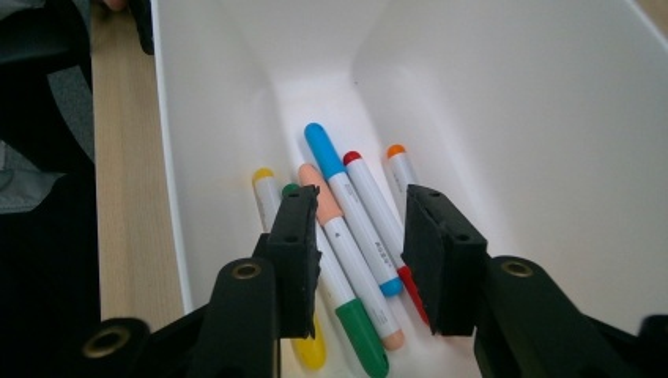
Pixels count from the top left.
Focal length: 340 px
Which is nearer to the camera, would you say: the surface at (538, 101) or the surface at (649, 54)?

The surface at (649, 54) is nearer the lens.

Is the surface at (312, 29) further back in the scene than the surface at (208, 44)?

yep

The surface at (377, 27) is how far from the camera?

Somewhere near 265 mm.

